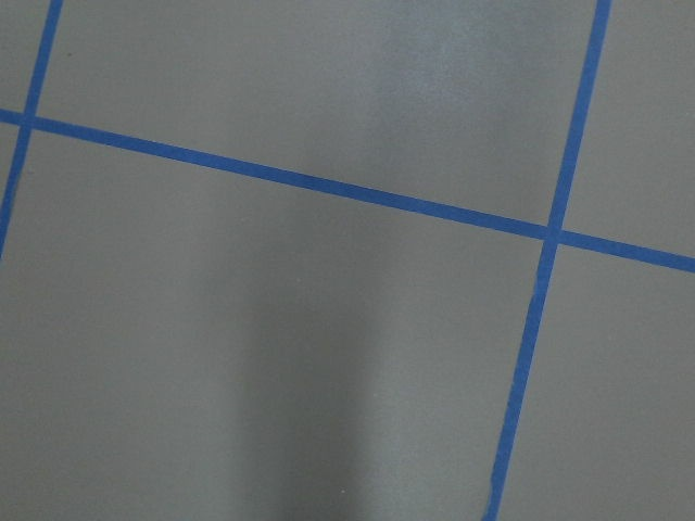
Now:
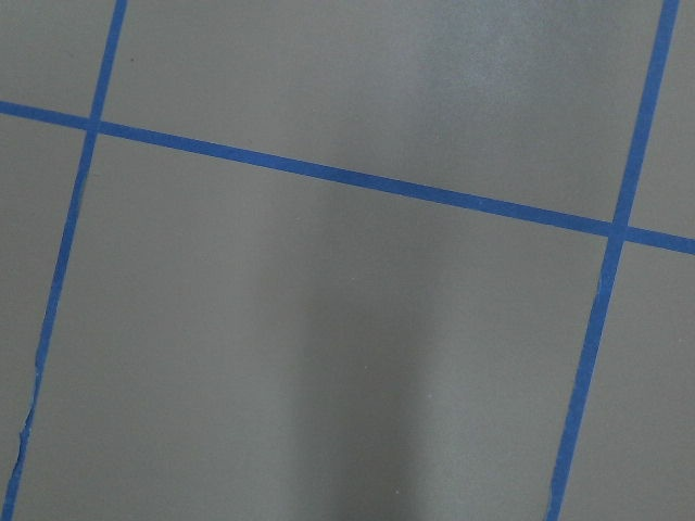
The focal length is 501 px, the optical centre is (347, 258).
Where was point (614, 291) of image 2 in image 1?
[548, 291]
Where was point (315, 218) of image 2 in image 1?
[260, 220]
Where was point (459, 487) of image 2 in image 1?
[403, 485]
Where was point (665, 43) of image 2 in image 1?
[595, 56]
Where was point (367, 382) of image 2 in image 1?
[312, 384]
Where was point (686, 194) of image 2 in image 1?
[614, 200]
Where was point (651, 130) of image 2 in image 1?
[582, 138]
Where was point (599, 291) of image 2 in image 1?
[535, 291]
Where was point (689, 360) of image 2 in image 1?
[617, 357]
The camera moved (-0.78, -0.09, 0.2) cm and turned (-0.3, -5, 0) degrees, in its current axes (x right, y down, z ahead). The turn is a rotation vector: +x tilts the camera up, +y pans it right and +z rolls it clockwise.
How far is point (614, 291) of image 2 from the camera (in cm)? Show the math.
Same point in image 1: (548, 291)
Lens distortion: small
Without the rotation = (548, 291) rotated by (0.3, 5, 0) degrees = (601, 290)
Parallax in x = 601 - 614 = -13 px
Pixels from centre = 601 - 347 = 254 px
Depth = (focal length * move right - pixels from centre * move ahead) / parallax = (501 * (-0.78) - 254 * 0.2) / (-13) = (-390.78 - 50.8) / (-13) = -441.58 / (-13) = 34.0 cm
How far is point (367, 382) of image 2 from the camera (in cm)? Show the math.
Same point in image 1: (312, 384)
Lens distortion: small
Without the rotation = (312, 384) rotated by (0.3, 5, 0) degrees = (356, 381)
Parallax in x = 356 - 367 = -11 px
Pixels from centre = 356 - 347 = 9 px
Depth = (focal length * move right - pixels from centre * move ahead) / parallax = (501 * (-0.78) - 9 * 0.2) / (-11) = (-390.78 - 1.8) / (-11) = -392.58 / (-11) = 35.7 cm
